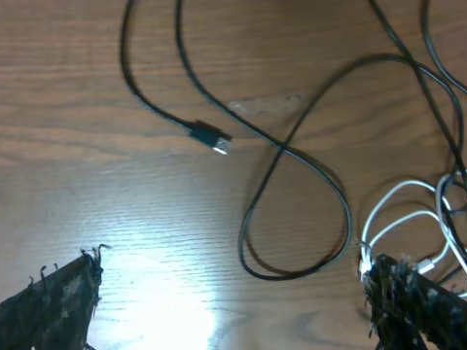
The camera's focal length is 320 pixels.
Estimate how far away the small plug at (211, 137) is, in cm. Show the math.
True size ≈ 4.0 cm
Opposite edges: (191, 127), (229, 146)
Size in pixels = √((229 − 191)² + (146 − 127)²) = 42 px
Depth = focal length × true size ÷ size in pixels = 320 × 4.0 ÷ 42 = 30.5 cm
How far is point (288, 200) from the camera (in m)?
0.327
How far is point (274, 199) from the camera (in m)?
0.326
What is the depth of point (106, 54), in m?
0.291
